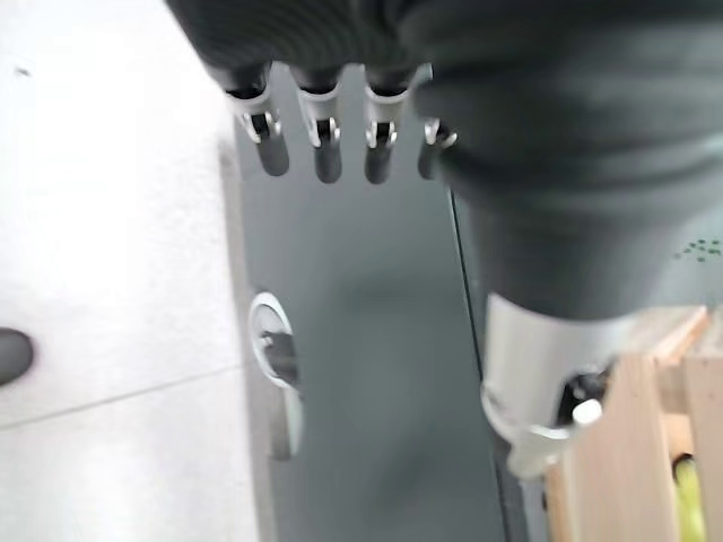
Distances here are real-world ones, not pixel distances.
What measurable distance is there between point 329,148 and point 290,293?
0.287 metres

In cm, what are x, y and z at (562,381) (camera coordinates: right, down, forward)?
(4.0, 1.9, 7.4)

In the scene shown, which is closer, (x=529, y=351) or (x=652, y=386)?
(x=529, y=351)

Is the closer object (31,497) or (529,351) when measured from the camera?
(529,351)

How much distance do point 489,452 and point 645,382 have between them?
0.326ft

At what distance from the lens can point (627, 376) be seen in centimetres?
20.7

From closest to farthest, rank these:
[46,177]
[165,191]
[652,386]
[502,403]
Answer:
[502,403], [652,386], [46,177], [165,191]

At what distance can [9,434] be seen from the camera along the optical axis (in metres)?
0.392

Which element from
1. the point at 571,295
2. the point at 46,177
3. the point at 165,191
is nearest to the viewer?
the point at 571,295

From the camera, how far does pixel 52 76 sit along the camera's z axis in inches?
18.36

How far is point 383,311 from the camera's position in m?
0.308

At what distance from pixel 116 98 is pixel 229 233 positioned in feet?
0.780

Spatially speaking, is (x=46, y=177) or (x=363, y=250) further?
(x=46, y=177)

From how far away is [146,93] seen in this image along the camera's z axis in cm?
53.9

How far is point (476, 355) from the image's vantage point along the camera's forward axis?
24.1 cm

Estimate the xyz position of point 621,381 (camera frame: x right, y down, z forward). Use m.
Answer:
(0.147, 0.052, 0.208)

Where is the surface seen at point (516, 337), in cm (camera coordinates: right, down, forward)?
(3.0, 0.9, 7.2)

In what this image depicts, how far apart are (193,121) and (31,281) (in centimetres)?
33.0

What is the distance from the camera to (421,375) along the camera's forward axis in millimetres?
276

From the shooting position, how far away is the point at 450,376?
25.6 cm

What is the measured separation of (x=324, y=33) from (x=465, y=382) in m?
0.223

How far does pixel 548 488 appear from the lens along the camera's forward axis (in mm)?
236

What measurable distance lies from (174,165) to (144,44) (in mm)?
193
